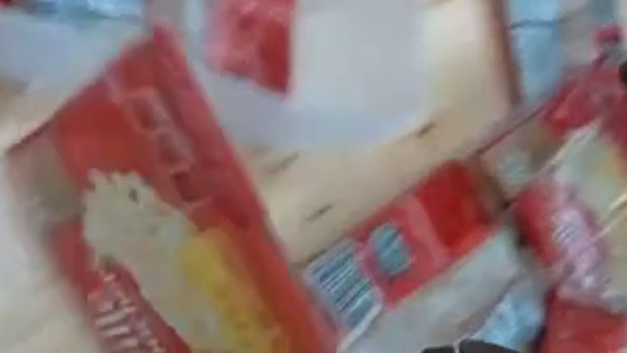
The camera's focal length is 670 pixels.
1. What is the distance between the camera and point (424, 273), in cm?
Around 30.8 centimeters.
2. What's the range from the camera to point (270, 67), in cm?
The camera is 31.9 centimeters from point (270, 67).
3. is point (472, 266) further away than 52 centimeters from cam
no
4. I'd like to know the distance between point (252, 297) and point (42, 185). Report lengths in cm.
Estimated: 8.3 centimeters.
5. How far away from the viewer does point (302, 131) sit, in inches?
The depth is 12.7 inches.
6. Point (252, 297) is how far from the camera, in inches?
It's 9.4 inches away.
